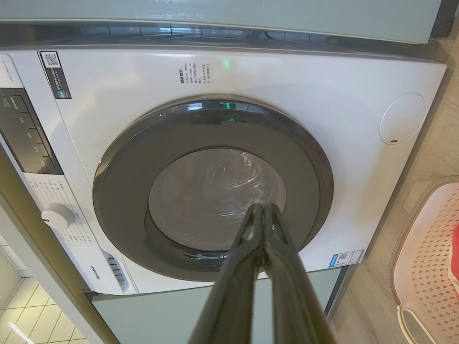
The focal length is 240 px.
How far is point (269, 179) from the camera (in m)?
0.527
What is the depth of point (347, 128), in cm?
48.1
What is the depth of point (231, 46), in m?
0.389
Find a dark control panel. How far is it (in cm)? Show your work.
Pixel: (23, 134)
Endpoints: (0, 87), (45, 173)
Size in pixels = sqrt((45 - 0)**2 + (173 - 87)**2) = 97 px
Actual size ~ 15.9 cm
Distance from the camera = focal length * actual size / size in pixels = 240 * 15.9 / 97 = 39.3 cm
